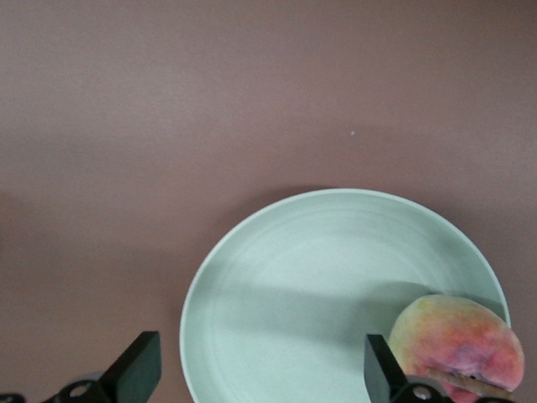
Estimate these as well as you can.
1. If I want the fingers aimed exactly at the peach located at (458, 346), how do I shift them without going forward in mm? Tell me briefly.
Correction is 106 millimetres right and 18 millimetres down.
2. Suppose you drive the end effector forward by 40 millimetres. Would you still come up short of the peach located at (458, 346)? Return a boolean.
false
